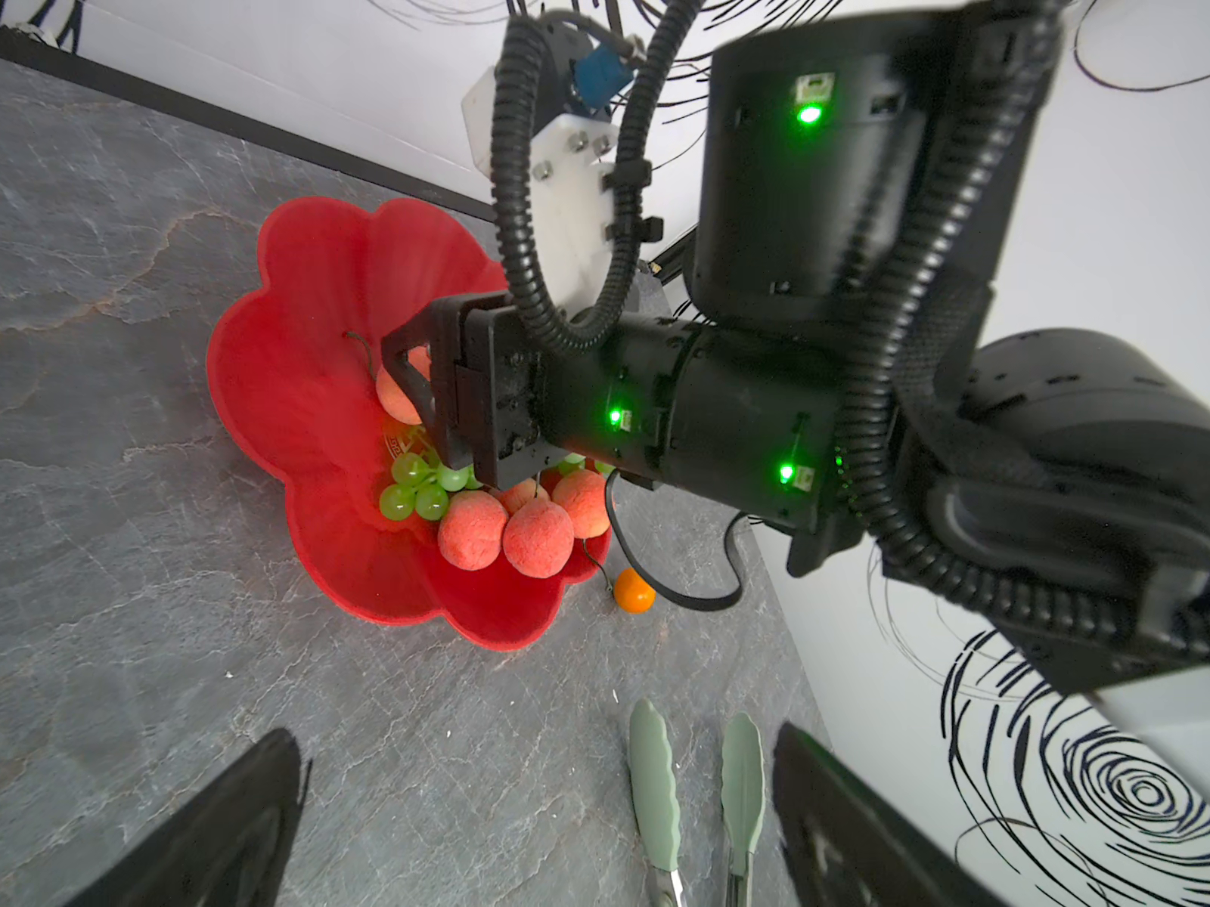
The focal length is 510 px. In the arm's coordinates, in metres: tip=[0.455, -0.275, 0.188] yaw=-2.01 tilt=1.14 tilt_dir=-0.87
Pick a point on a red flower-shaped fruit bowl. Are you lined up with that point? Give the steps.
Red flower-shaped fruit bowl: pixel (355, 269)
Where the gripper would land if lowered straight down: (242, 762)
Offset right in the image ≈ -0.009 m (as if seen from straight overhead; perspective puts the point's pixel right of the landing spot)
Offset up in the image ≈ 0.235 m
Image right, in the arm's axes = (cos(yaw), sin(yaw)) = (cos(-2.01), sin(-2.01)) = (-0.425, -0.905)
Image up, in the arm's axes = (-sin(yaw), cos(yaw)) = (0.905, -0.425)
Move = offset right × image right + offset up × image up = -0.009 × (-0.425, -0.905) + 0.235 × (0.905, -0.425) = (0.216, -0.092) m
Target = tip + move = (0.455, -0.275) + (0.216, -0.092) = (0.671, -0.367) m
Length of the move = √(0.216² + (-0.092)²) = 0.235 m
Lined up (within 0.02 m)? 0.235 ≥ 0.02, so no
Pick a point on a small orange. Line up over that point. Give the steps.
Small orange: pixel (631, 590)
Where the gripper would land if lowered straight down: (242, 762)
Offset right in the image ≈ 0.243 m
Offset up in the image ≈ 0.106 m
Image right, in the arm's axes = (cos(yaw), sin(yaw)) = (cos(-2.01), sin(-2.01)) = (-0.425, -0.905)
Image up, in the arm's axes = (-sin(yaw), cos(yaw)) = (0.905, -0.425)
Move = offset right × image right + offset up × image up = 0.243 × (-0.425, -0.905) + 0.106 × (0.905, -0.425) = (-0.007, -0.265) m
Target = tip + move = (0.455, -0.275) + (-0.007, -0.265) = (0.448, -0.540) m
Length of the move = √((-0.007)² + (-0.265)²) = 0.265 m
Already lined up (within 0.02 m)? 0.265 ≥ 0.02, so no
